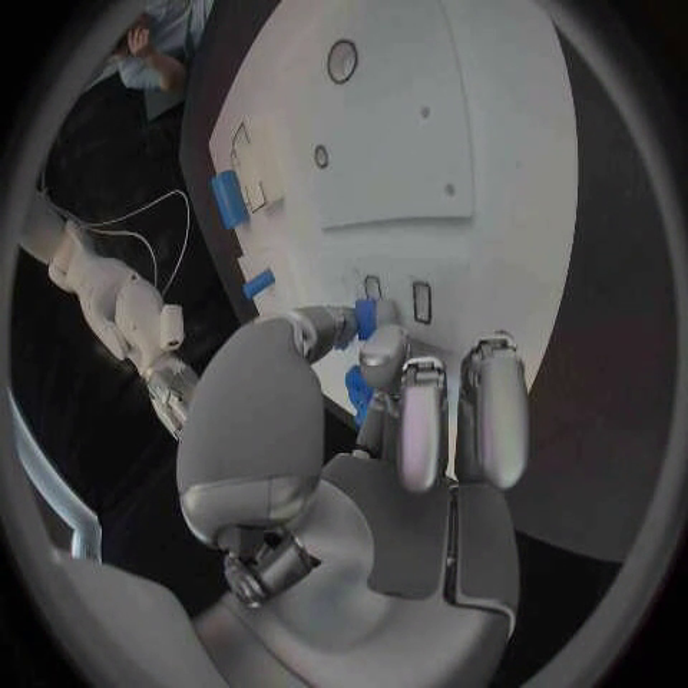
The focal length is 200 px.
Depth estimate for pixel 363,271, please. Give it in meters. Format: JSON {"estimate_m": 0.14}
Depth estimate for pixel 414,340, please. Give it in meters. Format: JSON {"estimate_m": 0.13}
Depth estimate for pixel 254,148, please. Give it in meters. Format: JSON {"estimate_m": 0.12}
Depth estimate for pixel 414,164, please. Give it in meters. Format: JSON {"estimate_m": 0.07}
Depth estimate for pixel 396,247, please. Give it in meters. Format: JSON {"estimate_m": 0.11}
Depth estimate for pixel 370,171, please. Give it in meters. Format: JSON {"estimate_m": 0.09}
